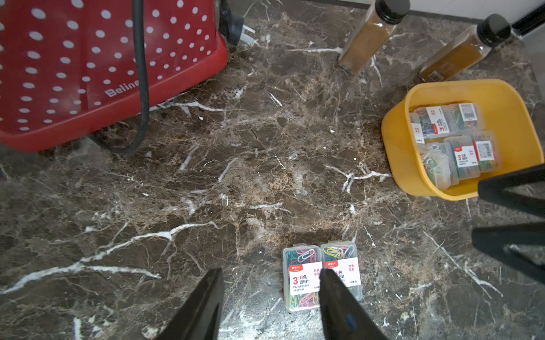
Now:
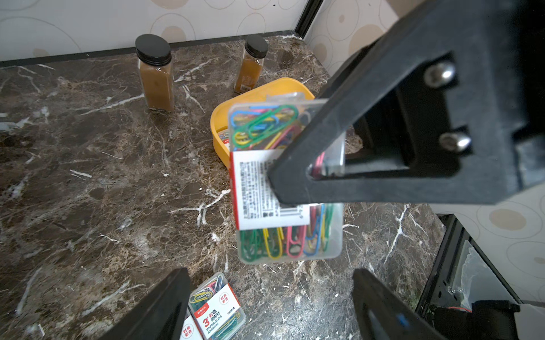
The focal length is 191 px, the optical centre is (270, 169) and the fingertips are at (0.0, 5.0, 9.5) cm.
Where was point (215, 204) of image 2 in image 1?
[362, 179]
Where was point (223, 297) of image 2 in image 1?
[351, 266]
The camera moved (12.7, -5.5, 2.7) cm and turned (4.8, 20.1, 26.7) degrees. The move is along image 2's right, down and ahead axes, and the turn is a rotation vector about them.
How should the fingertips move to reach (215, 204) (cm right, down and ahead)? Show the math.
Same point in image 1: (362, 179)
Lens distortion: small
Without the rotation = (362, 179) rotated by (-4.8, -20.1, -26.7) degrees = (290, 169)
Disparity in x = 290 - 215 = 75 px
Pixels from centre = 290 - 270 = 20 px
Depth = (focal length × move right - pixels from centre × move ahead) / disparity = (191 × 12.7 - 20 × 2.7) / 75 = (2425.7 - 54) / 75 = 2371.7 / 75 = 31.6 cm
Right of the camera ≈ -9.2 cm
Down from the camera ≈ 5.3 cm
From the fingertips = (right, down, depth) - fingertips = (-9.2, 5.3, 31.6) - (0.0, 5.0, 9.5) = (-9.2, 0.3, 22.1) cm
Would closing now pinch that exact spot? no
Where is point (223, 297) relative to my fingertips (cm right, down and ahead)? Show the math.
Same point in image 1: (351, 266)
Lens distortion: small
Without the rotation = (351, 266) rotated by (-4.8, -20.1, -26.7) degrees = (318, 245)
Disparity in x = 318 - 223 = 95 px
Pixels from centre = 318 - 270 = 48 px
Depth = (focal length × move right - pixels from centre × move ahead) / disparity = (191 × 12.7 - 48 × 2.7) / 95 = (2425.7 - 129.6) / 95 = 2296.1 / 95 = 24.2 cm
Right of the camera ≈ -5.9 cm
Down from the camera ≈ 15.2 cm
From the fingertips = (right, down, depth) - fingertips = (-5.9, 15.2, 24.2) - (0.0, 5.0, 9.5) = (-5.9, 10.2, 14.7) cm
Would closing now pinch that exact spot? no
